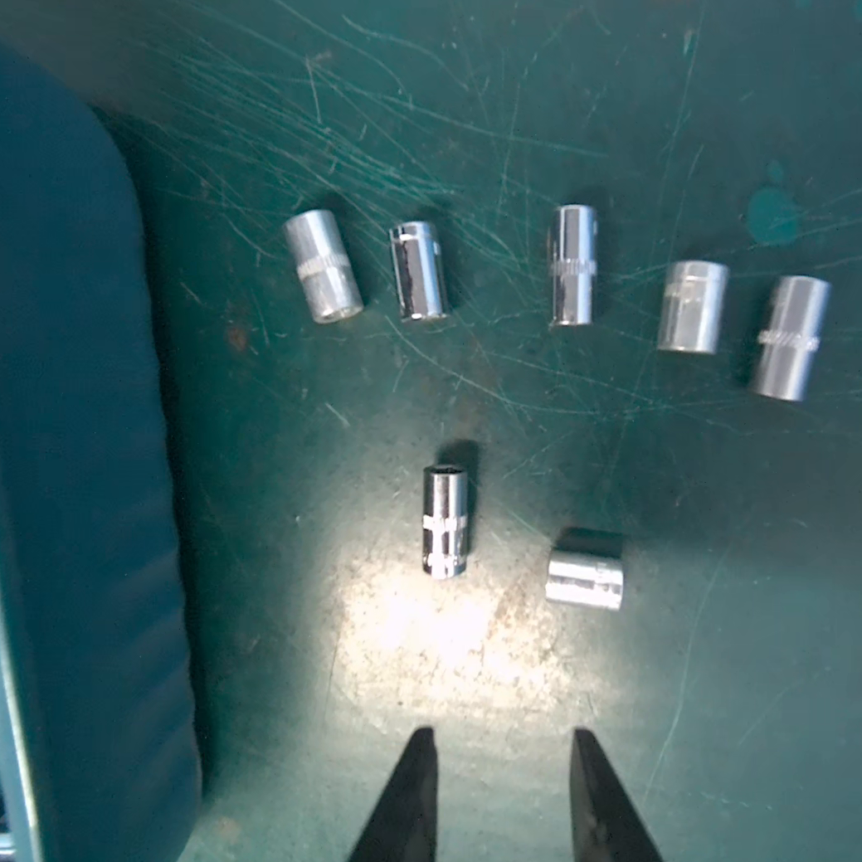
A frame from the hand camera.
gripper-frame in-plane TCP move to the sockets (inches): right by 1; up by 3
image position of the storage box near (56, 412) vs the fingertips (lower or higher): higher
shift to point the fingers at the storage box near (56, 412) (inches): left by 3; up by 2
